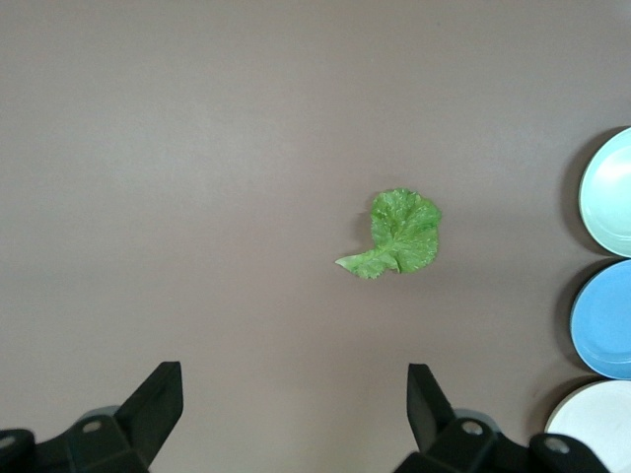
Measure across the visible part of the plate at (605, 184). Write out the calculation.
True span ≈ 15.2 cm
Edge pixels: (604, 144), (604, 247)
Apparent span = 247 - 144 = 103 px
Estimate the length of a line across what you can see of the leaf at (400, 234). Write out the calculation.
True span ≈ 14.3 cm
Edge pixels: (373, 278), (423, 198)
Apparent span = sqrt((423 - 373)^2 + (278 - 198)^2) = 94 px
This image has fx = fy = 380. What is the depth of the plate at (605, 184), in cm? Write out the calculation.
Depth = focal length * true span / apparent span = 380 * 15.2 / 103 = 56.1 cm
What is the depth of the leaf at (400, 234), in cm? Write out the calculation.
Depth = focal length * true span / apparent span = 380 * 14.3 / 94 = 57.8 cm
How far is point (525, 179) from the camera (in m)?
0.578
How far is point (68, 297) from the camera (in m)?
0.599
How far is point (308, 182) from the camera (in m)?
0.576
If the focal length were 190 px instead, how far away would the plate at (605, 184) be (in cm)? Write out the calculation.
Depth = focal length * true span / apparent span = 190 * 15.2 / 103 = 28.0 cm
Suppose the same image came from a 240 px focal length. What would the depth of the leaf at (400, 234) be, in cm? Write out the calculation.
Depth = focal length * true span / apparent span = 240 * 14.3 / 94 = 36.5 cm
